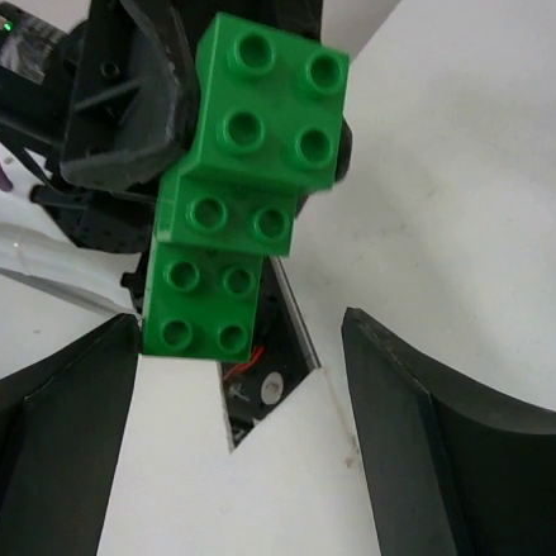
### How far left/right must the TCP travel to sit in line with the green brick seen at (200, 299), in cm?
1.0 centimeters left.

